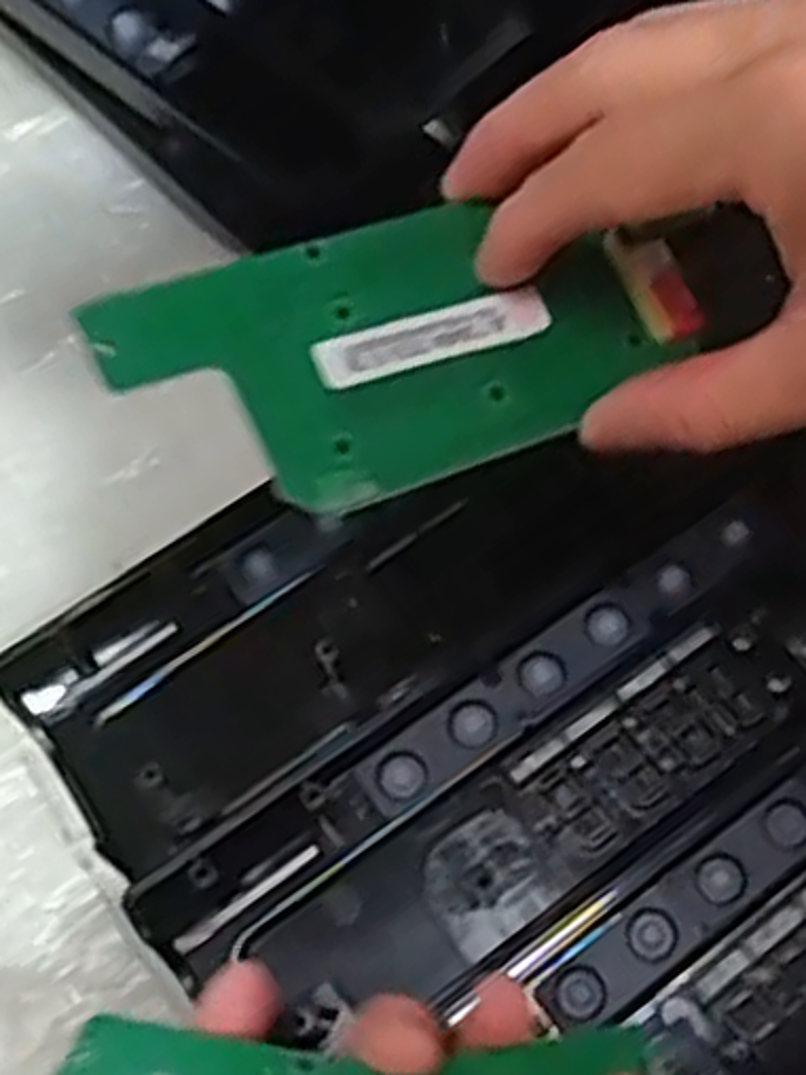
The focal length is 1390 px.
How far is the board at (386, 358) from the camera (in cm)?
27.7
